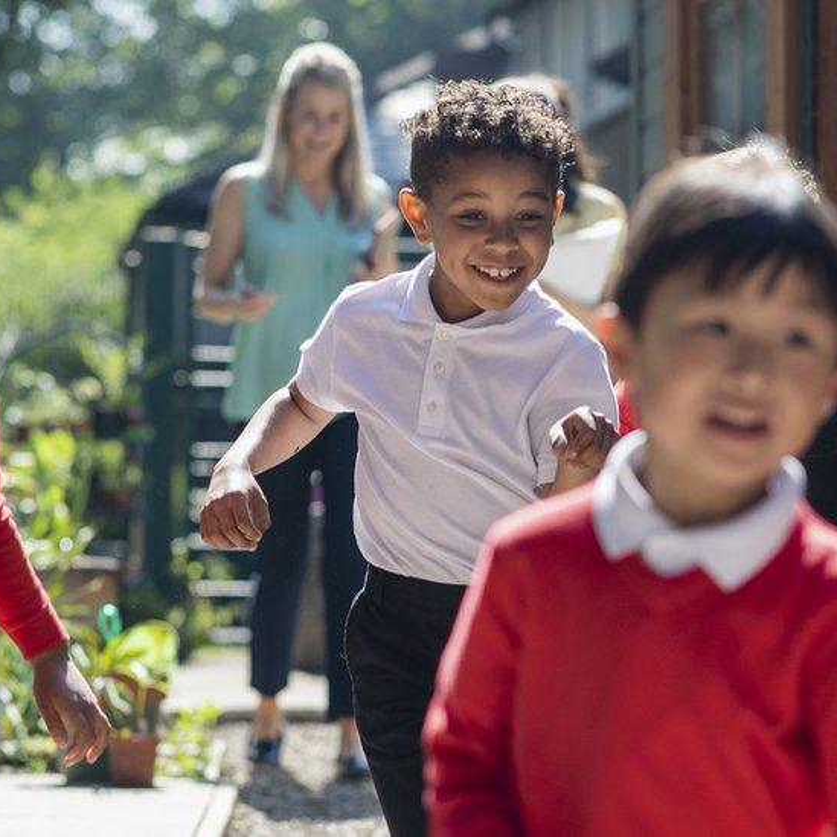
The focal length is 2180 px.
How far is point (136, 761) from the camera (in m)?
5.645
